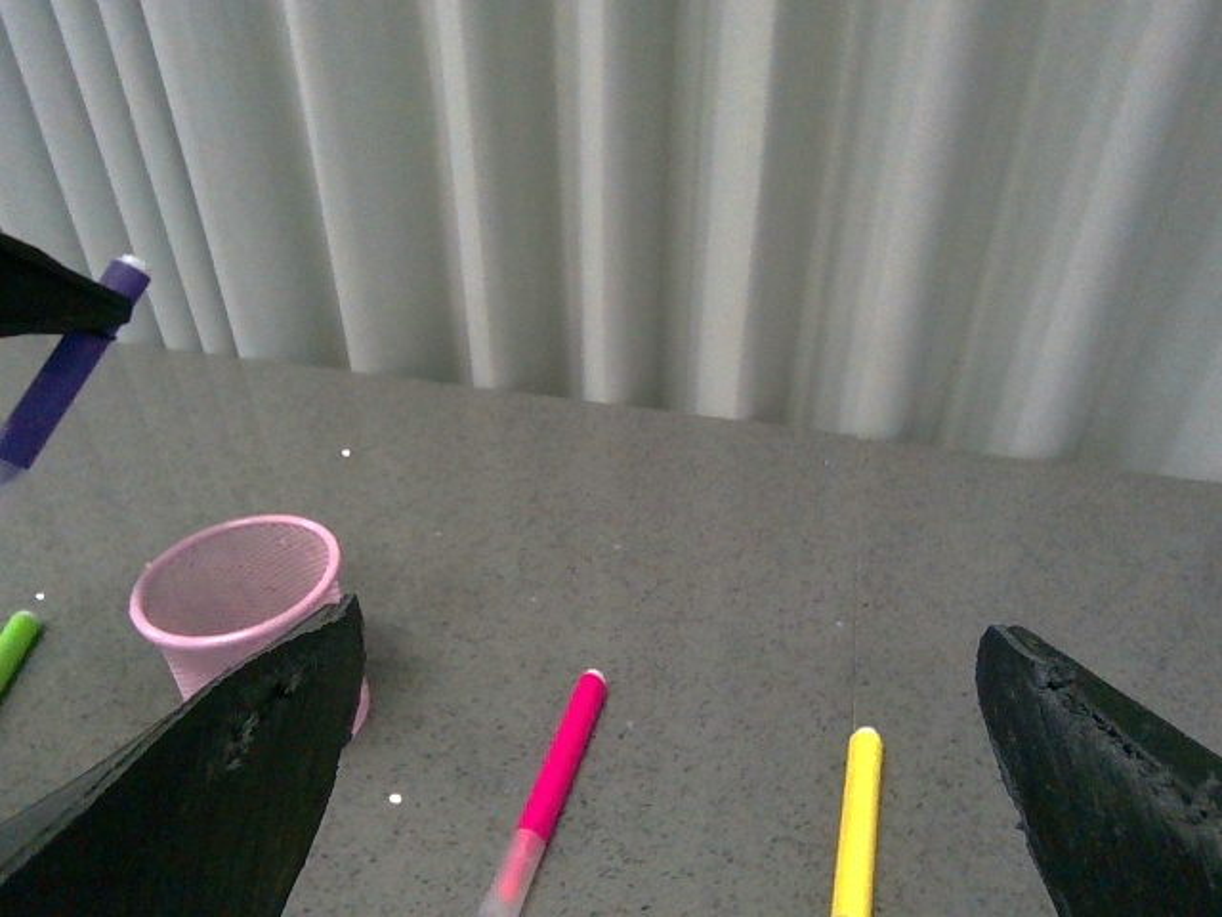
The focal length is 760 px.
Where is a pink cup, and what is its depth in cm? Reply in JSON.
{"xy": [243, 581], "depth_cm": 38.8}
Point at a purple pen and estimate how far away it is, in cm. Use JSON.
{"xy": [79, 352], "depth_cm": 28.4}
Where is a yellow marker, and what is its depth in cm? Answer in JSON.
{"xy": [863, 774], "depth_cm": 35.1}
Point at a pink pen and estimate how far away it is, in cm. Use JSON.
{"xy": [548, 793], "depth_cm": 34.4}
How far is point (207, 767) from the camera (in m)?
0.069
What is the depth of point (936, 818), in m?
0.343
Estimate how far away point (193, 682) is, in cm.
33.0
